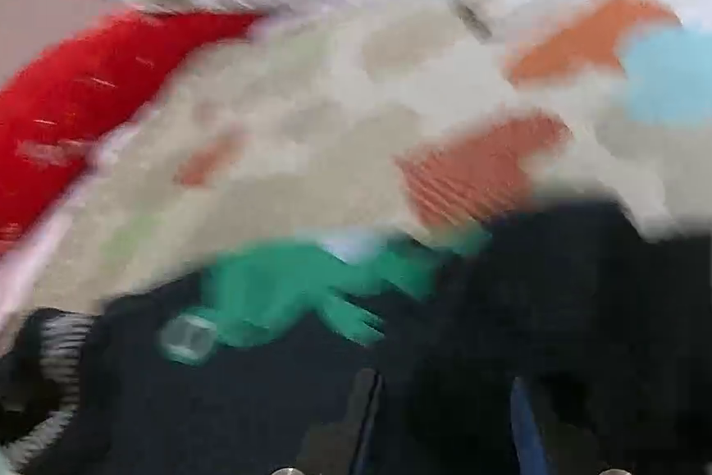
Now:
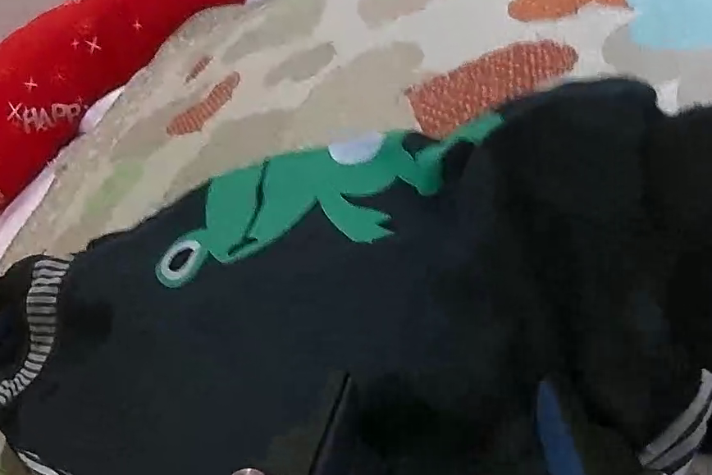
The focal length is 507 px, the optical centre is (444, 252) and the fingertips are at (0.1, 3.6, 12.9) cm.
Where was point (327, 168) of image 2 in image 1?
[325, 264]
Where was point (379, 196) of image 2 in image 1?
[374, 298]
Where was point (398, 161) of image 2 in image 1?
[389, 264]
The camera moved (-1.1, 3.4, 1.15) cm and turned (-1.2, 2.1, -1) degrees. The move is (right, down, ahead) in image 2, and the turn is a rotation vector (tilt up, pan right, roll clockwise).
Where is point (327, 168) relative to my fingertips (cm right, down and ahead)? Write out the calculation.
Same point in image 1: (325, 264)
Lens distortion: small
Corrected for the turn = (325, 264) rotated by (1.2, -2.1, 1) degrees = (305, 251)
Shift in y = 251 - 168 = 83 px
Pixels from centre = 251 - 252 = -1 px
Depth = (focal length * move down - pixels from centre * move ahead) / shift = (507 * 3.4 - (-1) * 1.15) / 83 = (1723.8 - (-1.15)) / 83 = 1724.95 / 83 = 20.8 cm
Right of the camera = (x - centre x) * depth / focal length = (327 - 444) * 20.8 / 507 = -4.8 cm
Down from the camera = (y - centre y) * depth / focal length = (168 - 252) * 20.8 / 507 = -3.4 cm
From the fingertips = (right, down, depth) - fingertips = (-4.8, -3.4, 20.8) - (0.1, 3.6, 12.9) = (-4.9, -7.0, 7.9) cm
Would closing now pinch that exact spot? no
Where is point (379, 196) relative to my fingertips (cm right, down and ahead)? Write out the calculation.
Same point in image 1: (374, 298)
Lens distortion: small
Corrected for the turn = (374, 298) rotated by (1.2, -2.1, 1) degrees = (354, 286)
Shift in y = 286 - 196 = 90 px
Pixels from centre = 286 - 252 = 34 px
Depth = (focal length * move down - pixels from centre * move ahead) / shift = (507 * 3.4 - 34 * 1.15) / 90 = (1723.8 - 39.1) / 90 = 1684.7 / 90 = 18.7 cm
Right of the camera = (x - centre x) * depth / focal length = (379 - 444) * 18.7 / 507 = -2.4 cm
Down from the camera = (y - centre y) * depth / focal length = (196 - 252) * 18.7 / 507 = -2.1 cm
From the fingertips = (right, down, depth) - fingertips = (-2.4, -2.1, 18.7) - (0.1, 3.6, 12.9) = (-2.5, -5.7, 5.8) cm
Would closing now pinch that exact spot? no
